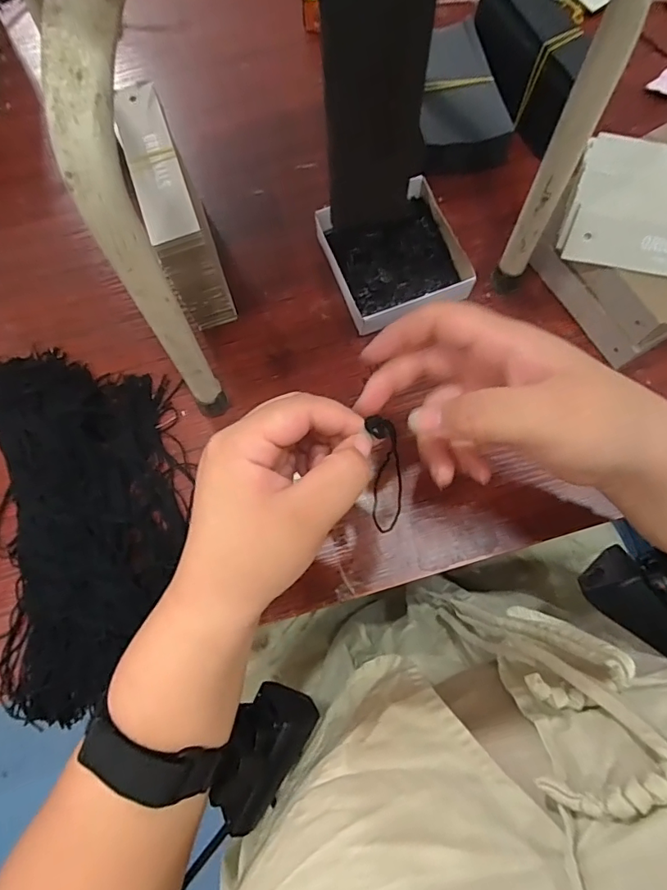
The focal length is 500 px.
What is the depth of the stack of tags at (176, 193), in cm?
37.5
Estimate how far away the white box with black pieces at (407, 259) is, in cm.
40.8
